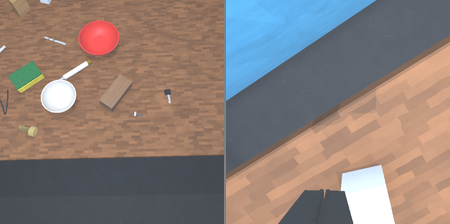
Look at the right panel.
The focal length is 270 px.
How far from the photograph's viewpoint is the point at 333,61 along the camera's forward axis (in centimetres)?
101.5

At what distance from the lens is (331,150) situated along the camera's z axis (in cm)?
23.9

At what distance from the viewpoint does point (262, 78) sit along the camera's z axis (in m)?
1.046

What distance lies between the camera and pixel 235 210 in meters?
0.259

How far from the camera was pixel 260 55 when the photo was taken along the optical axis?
51.9 centimetres

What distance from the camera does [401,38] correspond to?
980 millimetres

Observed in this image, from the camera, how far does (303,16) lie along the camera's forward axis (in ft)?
1.358

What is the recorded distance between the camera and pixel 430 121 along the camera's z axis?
227mm

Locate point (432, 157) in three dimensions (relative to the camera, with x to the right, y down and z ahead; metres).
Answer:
(0.084, 0.040, 0.235)

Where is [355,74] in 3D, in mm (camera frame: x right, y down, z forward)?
(67, -138, 1022)

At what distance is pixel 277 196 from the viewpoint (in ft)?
0.831
